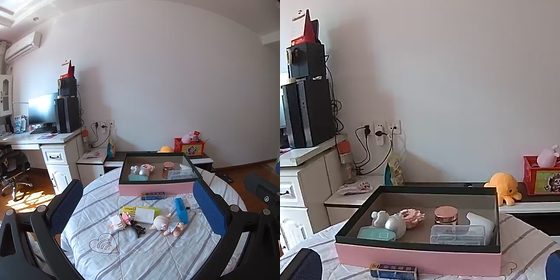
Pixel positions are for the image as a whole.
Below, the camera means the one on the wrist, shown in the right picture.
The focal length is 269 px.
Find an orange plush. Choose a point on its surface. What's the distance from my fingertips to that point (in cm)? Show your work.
Where the fingertips would meet: pixel (434, 250), depth ≈ 12.9 cm
Orange plush: pixel (504, 187), depth ≈ 131.6 cm
Ahead = object depth - fingertip depth = 131.6 - 12.9 = 118.7 cm
Right of the fingertips ≈ 36.6 cm
Down from the fingertips ≈ 2.0 cm
Straight-line distance = √(ahead² + right² + down²) = √(118.7² + 36.6² + 2.0²) = 124.2 cm
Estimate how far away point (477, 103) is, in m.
1.495
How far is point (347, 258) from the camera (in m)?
0.449
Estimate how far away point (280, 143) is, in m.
1.517
